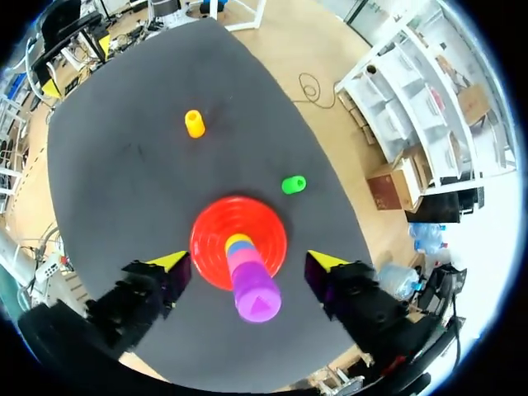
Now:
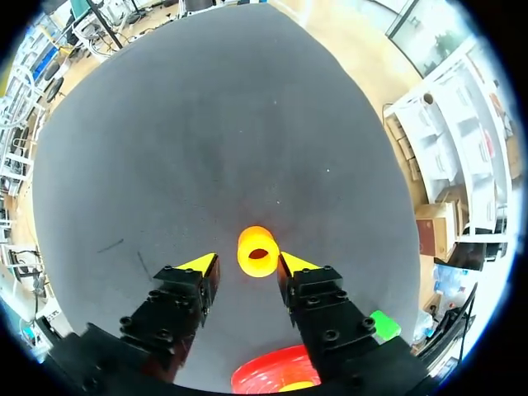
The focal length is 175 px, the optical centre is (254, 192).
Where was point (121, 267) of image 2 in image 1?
[128, 161]
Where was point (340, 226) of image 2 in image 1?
[240, 121]
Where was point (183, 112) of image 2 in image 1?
[165, 86]
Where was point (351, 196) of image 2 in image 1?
[246, 109]
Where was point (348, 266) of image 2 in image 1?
[250, 142]
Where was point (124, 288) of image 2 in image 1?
[126, 174]
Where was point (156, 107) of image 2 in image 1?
[151, 85]
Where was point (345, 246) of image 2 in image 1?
[245, 131]
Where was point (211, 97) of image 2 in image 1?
[178, 78]
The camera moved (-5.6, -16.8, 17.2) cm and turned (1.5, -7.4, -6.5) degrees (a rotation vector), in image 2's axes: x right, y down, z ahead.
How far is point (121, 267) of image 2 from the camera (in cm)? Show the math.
In image 1: (128, 161)
Lens distortion: too large to triangulate
Estimated depth ~ 14.4 cm
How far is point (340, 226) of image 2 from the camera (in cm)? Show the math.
In image 1: (240, 121)
Lens distortion: too large to triangulate
Estimated depth ~ 16.2 cm
